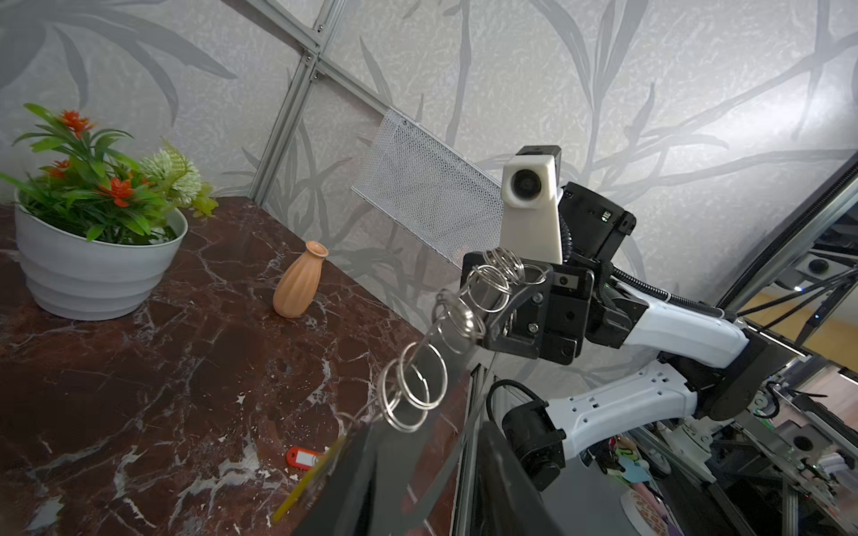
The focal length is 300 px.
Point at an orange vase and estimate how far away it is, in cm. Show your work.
Location: (299, 283)
Opposite edges: (283, 316), (319, 243)
Apparent span = sqrt((319 - 283)^2 + (316 - 243)^2) = 81 px
Physical span ≈ 13.2 cm
Distance from the camera = focal length * physical span / apparent span = 300 * 13.2 / 81 = 48.9 cm
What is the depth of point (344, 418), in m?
0.433
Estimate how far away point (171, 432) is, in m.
0.305
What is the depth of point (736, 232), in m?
0.609
